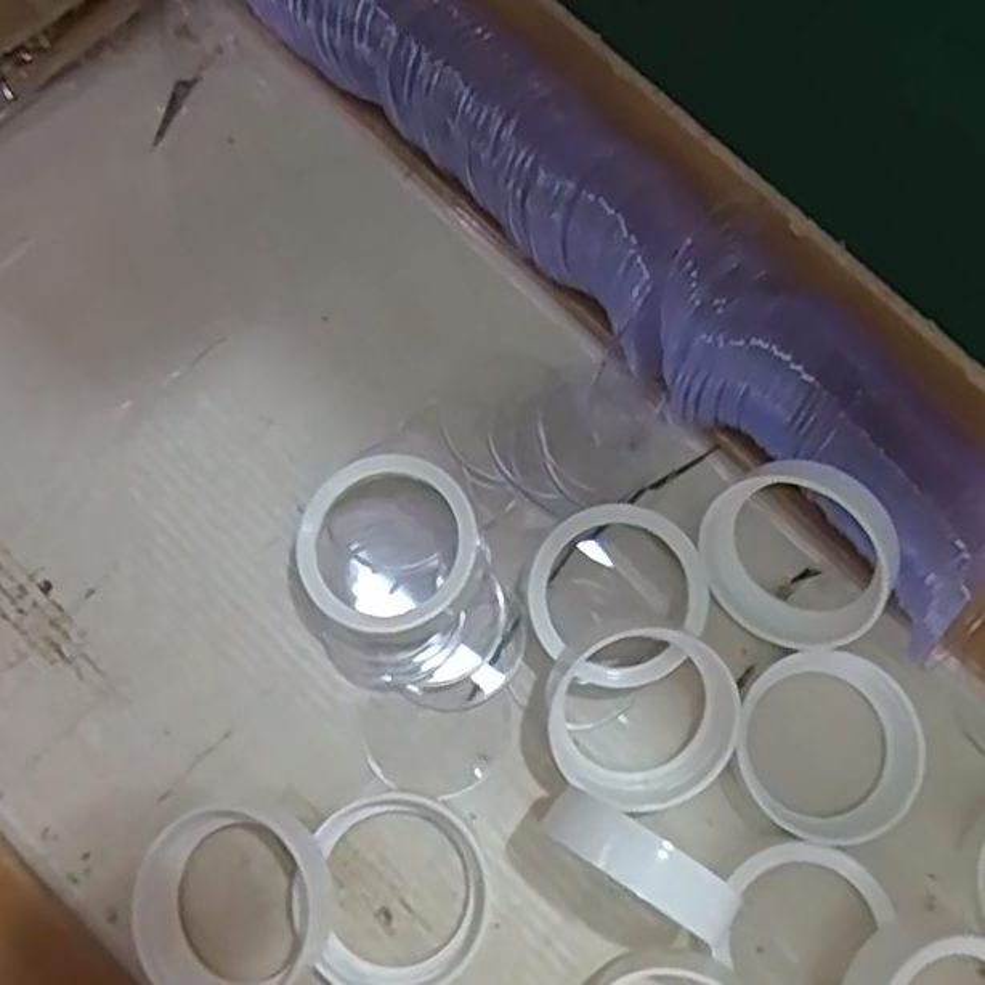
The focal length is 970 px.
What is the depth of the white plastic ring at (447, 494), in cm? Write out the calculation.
Edge pixels: (294, 543), (479, 543)
True span: about 5.3 cm
Apparent span = 479 - 294 = 185 px
Depth = focal length * true span / apparent span = 970 * 5.3 / 185 = 27.8 cm
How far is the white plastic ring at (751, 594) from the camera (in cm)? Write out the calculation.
Edge pixels: (699, 554), (899, 554)
True span: about 5.7 cm
Apparent span = 899 - 699 = 200 px
Depth = focal length * true span / apparent span = 970 * 5.7 / 200 = 27.6 cm
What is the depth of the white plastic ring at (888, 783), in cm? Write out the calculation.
Edge pixels: (830, 650), (830, 845)
True span: about 5.7 cm
Apparent span = 845 - 650 = 195 px
Depth = focal length * true span / apparent span = 970 * 5.7 / 195 = 28.4 cm
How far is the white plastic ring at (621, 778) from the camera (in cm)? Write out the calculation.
Edge pixels: (546, 720), (739, 720)
True span: about 5.5 cm
Apparent span = 739 - 546 = 193 px
Depth = focal length * true span / apparent span = 970 * 5.5 / 193 = 27.6 cm
